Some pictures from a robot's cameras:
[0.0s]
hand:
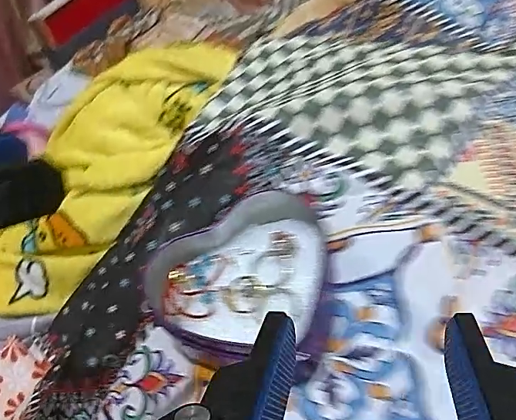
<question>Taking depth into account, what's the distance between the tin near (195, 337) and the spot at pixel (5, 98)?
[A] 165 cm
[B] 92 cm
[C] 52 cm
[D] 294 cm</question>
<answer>A</answer>
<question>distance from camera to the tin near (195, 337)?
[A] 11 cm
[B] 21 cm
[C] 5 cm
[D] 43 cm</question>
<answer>B</answer>
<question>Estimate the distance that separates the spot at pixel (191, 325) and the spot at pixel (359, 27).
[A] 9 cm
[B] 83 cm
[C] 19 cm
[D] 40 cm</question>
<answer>D</answer>
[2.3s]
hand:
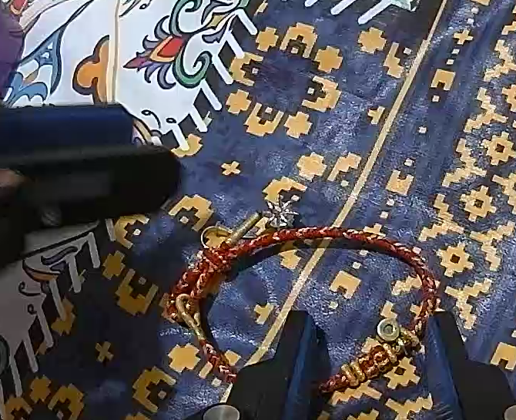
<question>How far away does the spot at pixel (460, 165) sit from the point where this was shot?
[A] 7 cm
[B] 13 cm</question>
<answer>B</answer>
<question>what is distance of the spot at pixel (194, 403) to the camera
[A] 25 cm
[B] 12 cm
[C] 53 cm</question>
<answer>B</answer>
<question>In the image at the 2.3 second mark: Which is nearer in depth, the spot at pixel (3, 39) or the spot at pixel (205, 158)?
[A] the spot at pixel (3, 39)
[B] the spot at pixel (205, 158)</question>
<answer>B</answer>
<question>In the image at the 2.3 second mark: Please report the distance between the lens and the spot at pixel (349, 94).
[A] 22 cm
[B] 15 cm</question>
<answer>B</answer>
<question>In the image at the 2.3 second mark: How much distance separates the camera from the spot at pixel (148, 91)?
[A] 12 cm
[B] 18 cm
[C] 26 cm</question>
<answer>B</answer>
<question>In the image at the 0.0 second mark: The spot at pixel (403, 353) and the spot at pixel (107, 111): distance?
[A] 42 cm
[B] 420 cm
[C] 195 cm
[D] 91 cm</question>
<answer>A</answer>
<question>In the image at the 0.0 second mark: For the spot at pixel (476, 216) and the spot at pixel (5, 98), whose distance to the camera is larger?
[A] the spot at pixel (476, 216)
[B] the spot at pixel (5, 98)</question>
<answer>B</answer>
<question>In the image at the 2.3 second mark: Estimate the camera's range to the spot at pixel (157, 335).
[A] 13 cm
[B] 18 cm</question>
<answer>A</answer>
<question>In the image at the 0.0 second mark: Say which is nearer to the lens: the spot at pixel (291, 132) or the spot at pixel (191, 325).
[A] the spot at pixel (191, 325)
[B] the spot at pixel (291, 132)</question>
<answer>A</answer>
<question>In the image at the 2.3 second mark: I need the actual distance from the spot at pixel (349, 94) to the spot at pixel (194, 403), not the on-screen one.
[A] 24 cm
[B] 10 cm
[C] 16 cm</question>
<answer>B</answer>
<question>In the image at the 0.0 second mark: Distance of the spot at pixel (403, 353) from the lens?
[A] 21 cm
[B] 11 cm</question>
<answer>A</answer>
